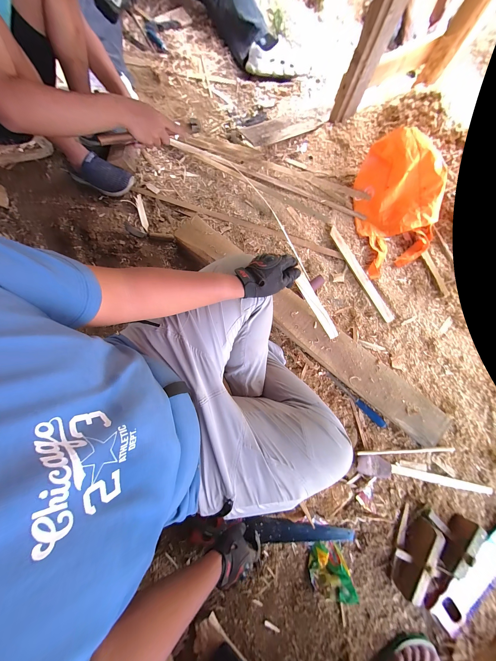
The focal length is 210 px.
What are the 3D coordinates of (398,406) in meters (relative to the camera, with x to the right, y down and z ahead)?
(0.461, 0.232, 0.645)

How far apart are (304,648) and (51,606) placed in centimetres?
83.4

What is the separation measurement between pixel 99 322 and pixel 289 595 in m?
0.871

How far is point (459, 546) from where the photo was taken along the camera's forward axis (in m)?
0.574

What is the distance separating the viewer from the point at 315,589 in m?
0.578

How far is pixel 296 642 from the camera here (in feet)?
1.845

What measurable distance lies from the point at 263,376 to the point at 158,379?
29.3cm

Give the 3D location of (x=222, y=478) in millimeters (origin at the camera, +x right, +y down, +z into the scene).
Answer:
(-50, 290, 412)

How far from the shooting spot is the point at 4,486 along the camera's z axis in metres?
0.139

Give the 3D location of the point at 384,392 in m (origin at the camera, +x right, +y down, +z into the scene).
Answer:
(0.421, 0.193, 0.652)

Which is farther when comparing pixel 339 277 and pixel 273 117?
pixel 273 117

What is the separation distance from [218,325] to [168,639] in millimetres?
516

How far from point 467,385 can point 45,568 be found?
41.99 inches

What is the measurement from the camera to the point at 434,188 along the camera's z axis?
734 mm

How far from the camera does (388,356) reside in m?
0.742

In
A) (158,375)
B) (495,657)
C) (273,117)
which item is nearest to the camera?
(158,375)

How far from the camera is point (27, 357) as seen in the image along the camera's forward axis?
0.179 m

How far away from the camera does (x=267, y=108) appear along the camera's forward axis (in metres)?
0.926

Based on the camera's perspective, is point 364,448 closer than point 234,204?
Yes

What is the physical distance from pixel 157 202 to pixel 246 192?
0.357m

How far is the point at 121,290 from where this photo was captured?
14.09 inches

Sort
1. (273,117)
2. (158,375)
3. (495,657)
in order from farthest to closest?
(273,117)
(495,657)
(158,375)

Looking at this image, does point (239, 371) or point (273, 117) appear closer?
point (239, 371)
